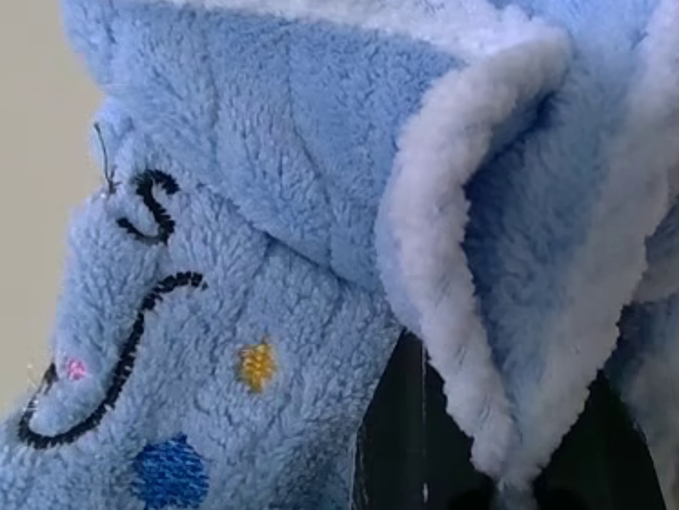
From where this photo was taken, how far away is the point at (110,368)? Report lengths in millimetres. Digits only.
104
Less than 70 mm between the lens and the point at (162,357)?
Nope
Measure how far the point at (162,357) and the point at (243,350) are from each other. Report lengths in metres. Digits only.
0.011
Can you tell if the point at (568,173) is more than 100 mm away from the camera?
Nope
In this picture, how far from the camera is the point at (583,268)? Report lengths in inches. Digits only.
3.3
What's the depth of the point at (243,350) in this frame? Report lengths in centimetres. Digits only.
10.6
